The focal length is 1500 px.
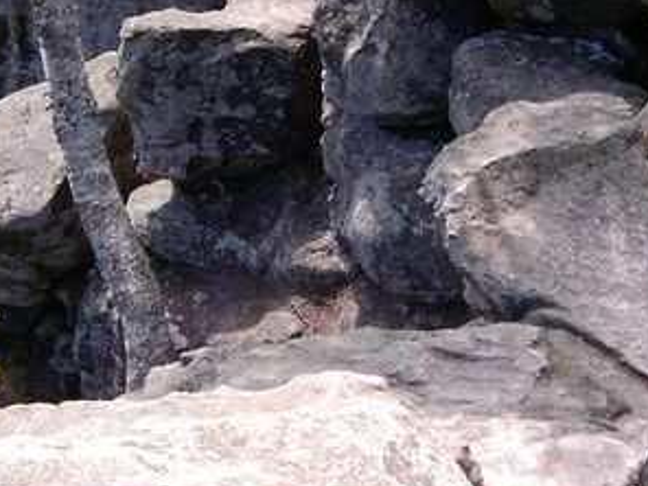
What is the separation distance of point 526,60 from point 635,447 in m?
4.25

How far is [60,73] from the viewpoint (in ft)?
36.9

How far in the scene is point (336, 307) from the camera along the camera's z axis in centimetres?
1257

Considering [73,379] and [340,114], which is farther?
[73,379]

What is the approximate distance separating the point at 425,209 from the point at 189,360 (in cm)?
290

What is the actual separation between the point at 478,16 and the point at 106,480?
7.20 meters

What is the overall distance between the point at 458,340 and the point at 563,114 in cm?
210

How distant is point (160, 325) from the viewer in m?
11.6

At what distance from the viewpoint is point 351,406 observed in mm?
6395

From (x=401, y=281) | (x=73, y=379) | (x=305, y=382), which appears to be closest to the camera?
(x=305, y=382)

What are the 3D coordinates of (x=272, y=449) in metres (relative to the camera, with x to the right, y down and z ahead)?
(-0.20, 0.80, 5.92)

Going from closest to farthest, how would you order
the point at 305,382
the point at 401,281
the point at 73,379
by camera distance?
1. the point at 305,382
2. the point at 401,281
3. the point at 73,379

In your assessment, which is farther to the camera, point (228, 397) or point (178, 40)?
point (178, 40)

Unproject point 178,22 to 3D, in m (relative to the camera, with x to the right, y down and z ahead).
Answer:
(-1.23, -1.85, 12.56)

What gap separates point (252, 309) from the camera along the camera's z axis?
1305 centimetres

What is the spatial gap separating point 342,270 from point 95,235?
222 centimetres

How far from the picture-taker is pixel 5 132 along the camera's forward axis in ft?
47.1

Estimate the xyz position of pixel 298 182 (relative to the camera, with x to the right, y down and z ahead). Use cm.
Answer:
(-22, -54, 1339)

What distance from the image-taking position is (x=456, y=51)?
37.8ft

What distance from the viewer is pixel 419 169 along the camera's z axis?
454 inches

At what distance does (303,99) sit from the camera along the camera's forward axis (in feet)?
42.7

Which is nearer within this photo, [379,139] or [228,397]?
[228,397]

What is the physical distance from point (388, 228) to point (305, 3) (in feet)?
9.02
